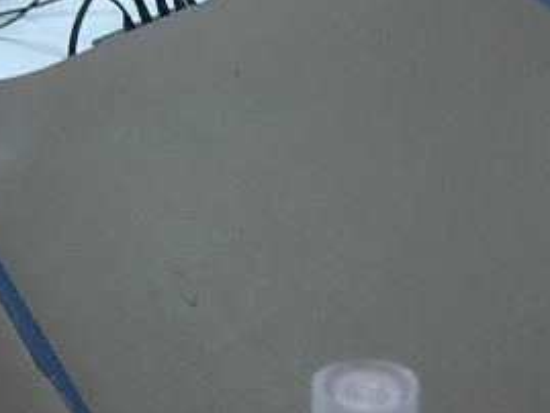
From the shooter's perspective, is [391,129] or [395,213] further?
[391,129]

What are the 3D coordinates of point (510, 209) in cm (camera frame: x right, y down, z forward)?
(12.9, 0.2, 52.0)

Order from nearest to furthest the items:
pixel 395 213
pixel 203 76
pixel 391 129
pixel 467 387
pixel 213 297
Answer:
pixel 467 387 → pixel 213 297 → pixel 395 213 → pixel 391 129 → pixel 203 76

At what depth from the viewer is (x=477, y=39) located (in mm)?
617

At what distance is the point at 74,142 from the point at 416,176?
0.20 m

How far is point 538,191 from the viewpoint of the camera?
527 millimetres

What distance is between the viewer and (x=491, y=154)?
547 millimetres

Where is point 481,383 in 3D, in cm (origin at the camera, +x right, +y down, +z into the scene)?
(9.6, 8.2, 44.9)

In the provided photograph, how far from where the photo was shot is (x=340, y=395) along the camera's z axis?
14.0cm

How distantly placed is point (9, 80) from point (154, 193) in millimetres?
138

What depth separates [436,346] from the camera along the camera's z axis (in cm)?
46.4

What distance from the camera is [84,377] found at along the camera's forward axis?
46.0cm

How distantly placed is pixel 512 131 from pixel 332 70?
0.12 meters

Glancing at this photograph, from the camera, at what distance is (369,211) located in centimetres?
52.2

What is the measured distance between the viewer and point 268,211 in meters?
0.53

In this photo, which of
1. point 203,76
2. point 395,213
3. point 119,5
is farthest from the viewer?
point 119,5

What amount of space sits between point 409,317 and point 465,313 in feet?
0.09

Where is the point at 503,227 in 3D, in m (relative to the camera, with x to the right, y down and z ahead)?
(0.123, 0.011, 0.511)

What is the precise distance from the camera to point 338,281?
0.49 meters

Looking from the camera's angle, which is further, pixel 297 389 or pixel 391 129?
pixel 391 129

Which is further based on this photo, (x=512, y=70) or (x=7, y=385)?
(x=512, y=70)

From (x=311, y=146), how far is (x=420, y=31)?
5.06 inches

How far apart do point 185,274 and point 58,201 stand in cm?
9.1
